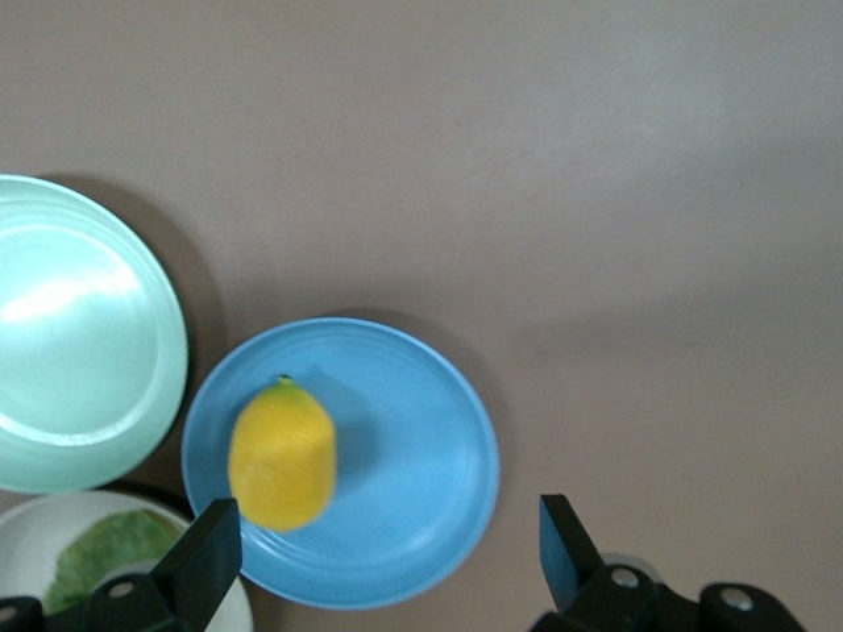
Seen from the camera, to align the gripper with the lemon at (282, 453), should I move the gripper left or right?
(A) right (B) left

(B)

Which way, left or right, should the lemon at (282, 453) be pushed, as seen from the camera, to bring it to the middle of the picture?
(A) right (B) left

(A)

